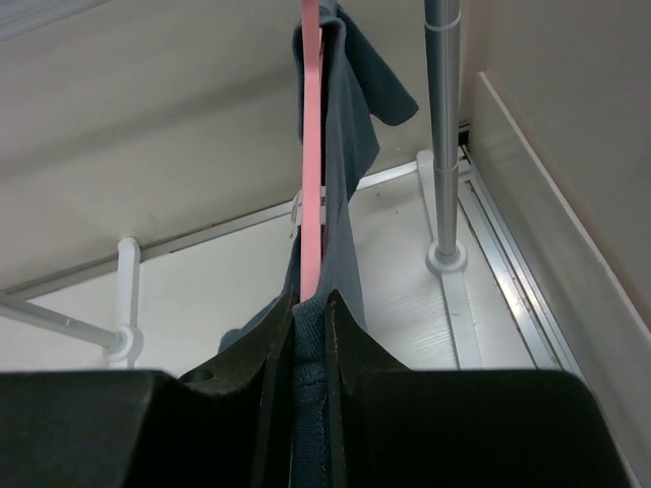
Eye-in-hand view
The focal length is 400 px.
1. What depth does the camera see the point at <157, 24> at, in inches? Roughly is fine. Write numbers in words.
sixteen inches
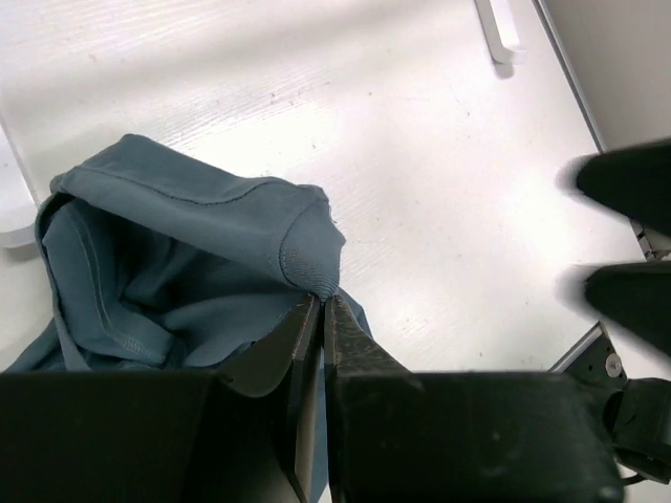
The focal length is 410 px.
2. What depth does the camera see the point at <397, 149> at, in inches? Roughly is fine. Write numbers in words.
seventeen inches
